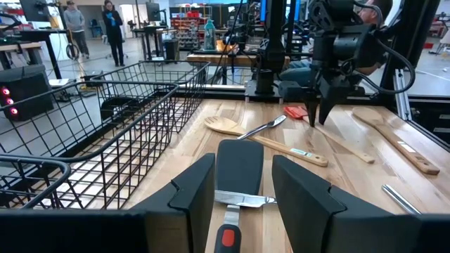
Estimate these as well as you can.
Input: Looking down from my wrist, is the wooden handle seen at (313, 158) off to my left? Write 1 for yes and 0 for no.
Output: 0
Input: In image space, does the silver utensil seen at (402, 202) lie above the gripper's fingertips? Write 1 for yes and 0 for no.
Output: 0
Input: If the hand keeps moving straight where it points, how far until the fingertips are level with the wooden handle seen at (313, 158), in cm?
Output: 24.0
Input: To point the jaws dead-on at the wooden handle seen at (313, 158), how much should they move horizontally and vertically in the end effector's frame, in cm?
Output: right by 13.2, down by 12.0
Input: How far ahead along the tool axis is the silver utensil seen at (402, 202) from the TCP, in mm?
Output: 142
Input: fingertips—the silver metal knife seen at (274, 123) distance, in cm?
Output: 40.6
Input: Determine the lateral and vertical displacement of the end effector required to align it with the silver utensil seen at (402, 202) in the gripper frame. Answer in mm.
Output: right by 214, down by 132
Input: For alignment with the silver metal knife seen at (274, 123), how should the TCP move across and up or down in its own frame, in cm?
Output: right by 9.4, down by 10.6
